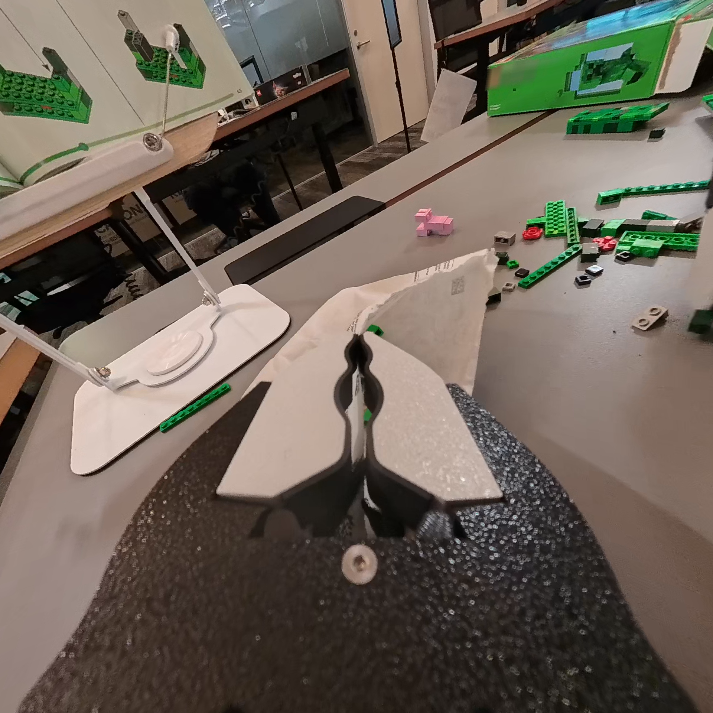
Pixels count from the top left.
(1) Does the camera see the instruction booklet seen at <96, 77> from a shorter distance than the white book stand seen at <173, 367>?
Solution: yes
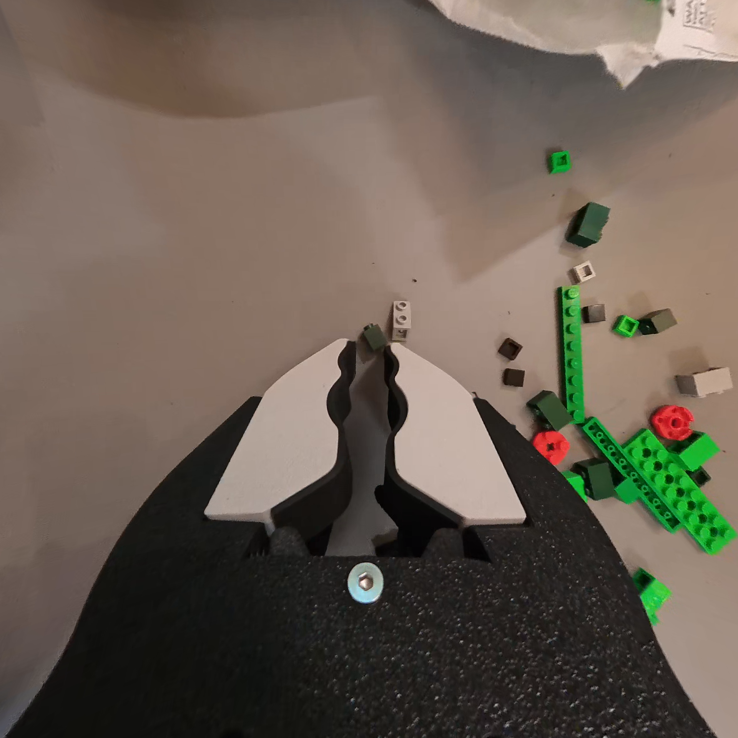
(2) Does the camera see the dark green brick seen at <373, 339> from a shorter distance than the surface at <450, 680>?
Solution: no
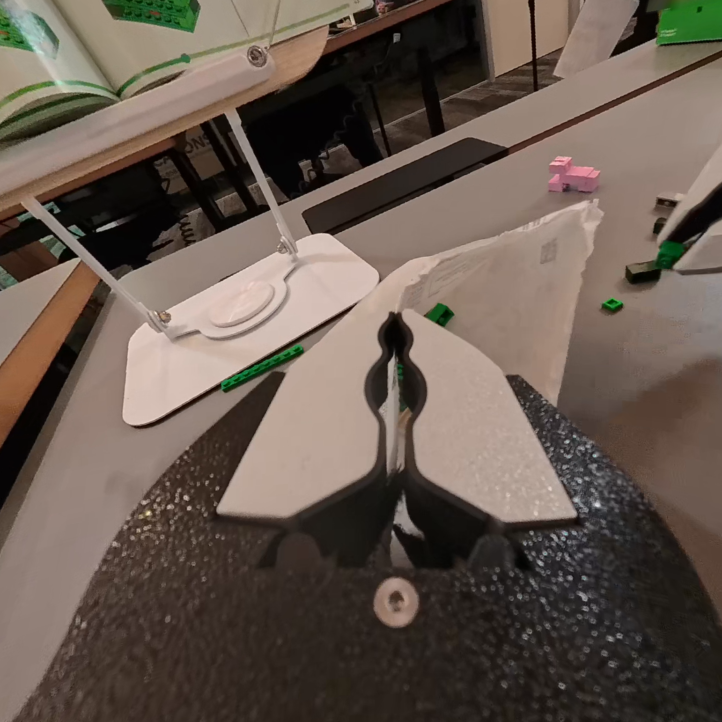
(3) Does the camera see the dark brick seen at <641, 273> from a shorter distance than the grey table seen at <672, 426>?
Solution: no
